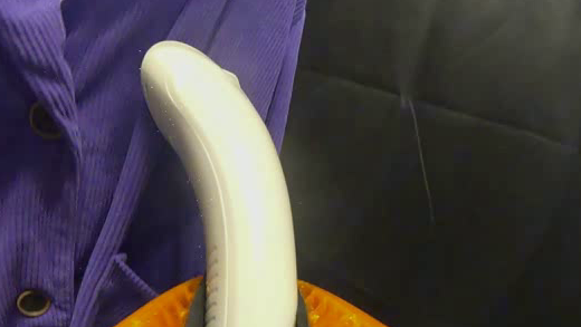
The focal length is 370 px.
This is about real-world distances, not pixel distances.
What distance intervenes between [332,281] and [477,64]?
0.53 m

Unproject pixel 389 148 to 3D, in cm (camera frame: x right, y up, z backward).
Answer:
(17.5, 2.6, -63.2)

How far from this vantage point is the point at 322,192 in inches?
27.22

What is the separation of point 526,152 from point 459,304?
31.6cm

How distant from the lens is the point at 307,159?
0.70 m

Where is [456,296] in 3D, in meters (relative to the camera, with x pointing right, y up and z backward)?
(0.297, -0.275, -0.566)

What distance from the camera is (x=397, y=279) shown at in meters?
0.62

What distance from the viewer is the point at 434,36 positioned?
0.58 m

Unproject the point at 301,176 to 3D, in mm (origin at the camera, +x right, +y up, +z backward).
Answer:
(21, -30, -711)

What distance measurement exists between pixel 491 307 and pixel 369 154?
0.40 m

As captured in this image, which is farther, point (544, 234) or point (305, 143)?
point (305, 143)

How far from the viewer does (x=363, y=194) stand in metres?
0.65

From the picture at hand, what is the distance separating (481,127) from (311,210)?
356 mm

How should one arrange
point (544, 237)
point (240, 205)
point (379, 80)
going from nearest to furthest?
point (240, 205), point (544, 237), point (379, 80)

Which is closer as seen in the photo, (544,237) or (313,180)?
(544,237)

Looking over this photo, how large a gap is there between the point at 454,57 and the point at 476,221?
0.32 metres

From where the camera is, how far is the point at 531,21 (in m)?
0.49

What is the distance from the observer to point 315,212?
0.70 m

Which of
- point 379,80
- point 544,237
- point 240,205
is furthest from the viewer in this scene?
point 379,80

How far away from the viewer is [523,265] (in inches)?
19.98

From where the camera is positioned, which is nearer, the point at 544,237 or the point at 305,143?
the point at 544,237

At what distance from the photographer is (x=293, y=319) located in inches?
4.24

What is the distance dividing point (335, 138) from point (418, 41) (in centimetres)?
25.7
